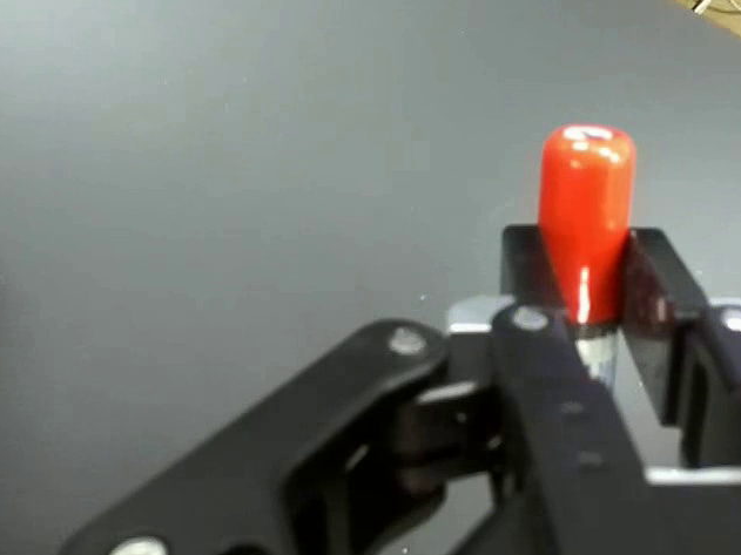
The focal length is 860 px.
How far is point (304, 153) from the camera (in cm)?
37.3
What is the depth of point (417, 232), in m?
0.366
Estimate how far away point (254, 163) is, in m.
0.368
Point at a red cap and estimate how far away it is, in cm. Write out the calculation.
Pixel: (588, 150)
Endpoints: (538, 220), (627, 228)
Span in the image = sqrt((627 - 538)^2 + (228 - 220)^2) = 89 px
True span ≈ 1.7 cm
Distance from the camera = focal length * true span / span in the image = 860 * 1.7 / 89 = 16.4 cm
